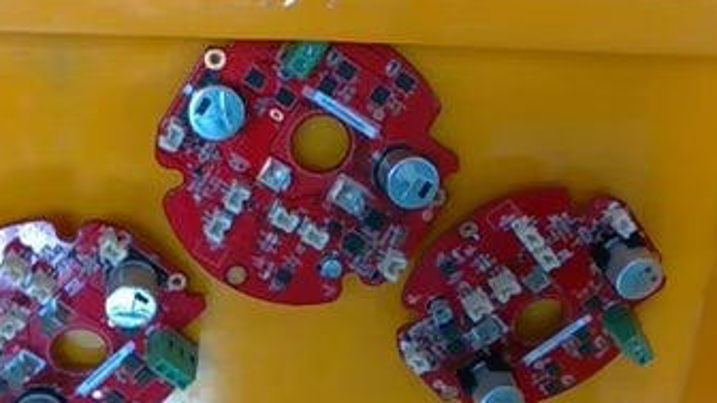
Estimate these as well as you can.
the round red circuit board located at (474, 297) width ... 8.9 centimeters
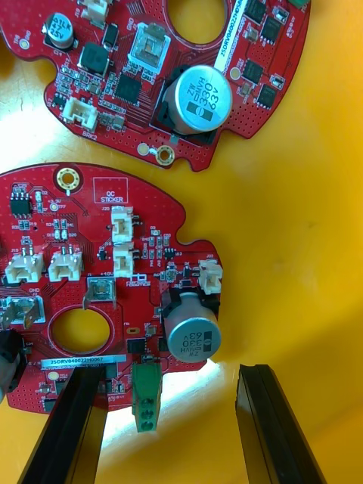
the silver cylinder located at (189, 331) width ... 1.5 centimeters
